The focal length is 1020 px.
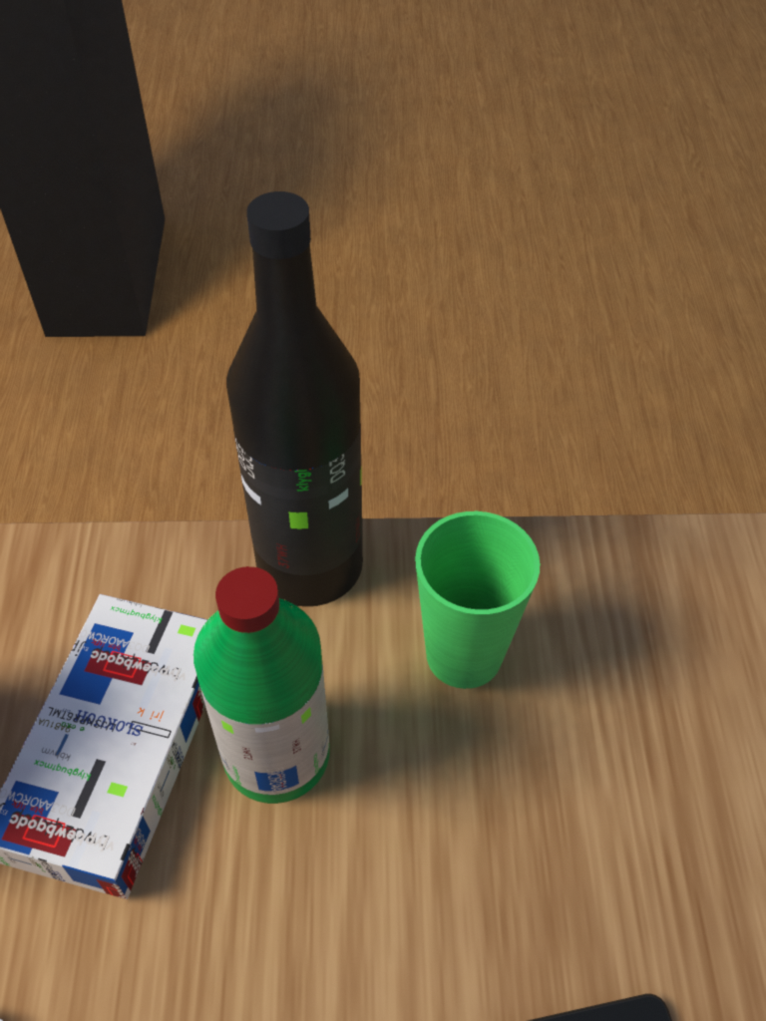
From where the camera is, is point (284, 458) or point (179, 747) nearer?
point (284, 458)

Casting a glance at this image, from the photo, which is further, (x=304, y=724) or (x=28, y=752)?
(x=28, y=752)

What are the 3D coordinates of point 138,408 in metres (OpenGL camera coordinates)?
(-0.409, 0.171, -1.707)

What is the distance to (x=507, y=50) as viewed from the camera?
7.839 ft

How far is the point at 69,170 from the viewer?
1.532 m

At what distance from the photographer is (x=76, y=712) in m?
0.621

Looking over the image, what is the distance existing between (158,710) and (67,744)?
56 mm

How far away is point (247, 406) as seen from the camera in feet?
1.842

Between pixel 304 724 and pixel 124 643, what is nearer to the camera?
pixel 304 724

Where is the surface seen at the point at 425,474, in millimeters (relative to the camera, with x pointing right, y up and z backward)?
(67, 58, -1627)

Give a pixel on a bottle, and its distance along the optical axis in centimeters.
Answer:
[263, 688], 51.6 centimeters

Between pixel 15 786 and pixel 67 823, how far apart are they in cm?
4.0

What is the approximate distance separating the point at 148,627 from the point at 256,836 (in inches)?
5.83

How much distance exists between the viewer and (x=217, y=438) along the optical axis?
1.669 meters

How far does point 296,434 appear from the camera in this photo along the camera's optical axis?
1.849 feet

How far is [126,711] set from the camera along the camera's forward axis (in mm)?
622

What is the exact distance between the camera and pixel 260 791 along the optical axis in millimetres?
610

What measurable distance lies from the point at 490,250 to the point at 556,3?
967mm
